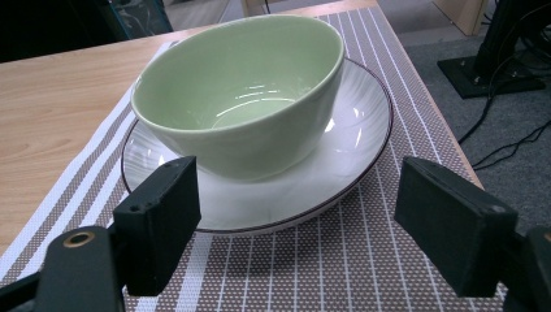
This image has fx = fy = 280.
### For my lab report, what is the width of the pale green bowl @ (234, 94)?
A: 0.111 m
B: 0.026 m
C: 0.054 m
A

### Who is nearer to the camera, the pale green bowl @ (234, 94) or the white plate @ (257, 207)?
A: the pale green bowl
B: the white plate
B

